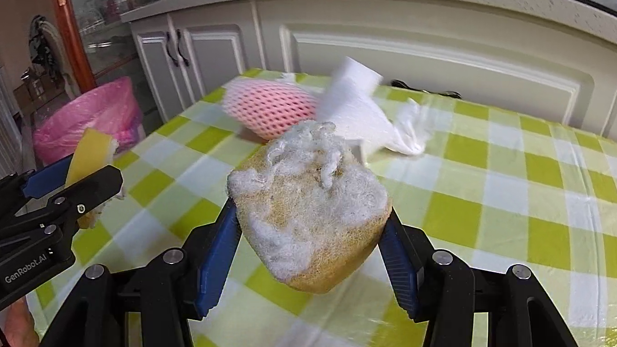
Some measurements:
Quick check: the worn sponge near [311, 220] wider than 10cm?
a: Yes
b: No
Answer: b
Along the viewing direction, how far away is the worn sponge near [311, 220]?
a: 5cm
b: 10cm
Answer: b
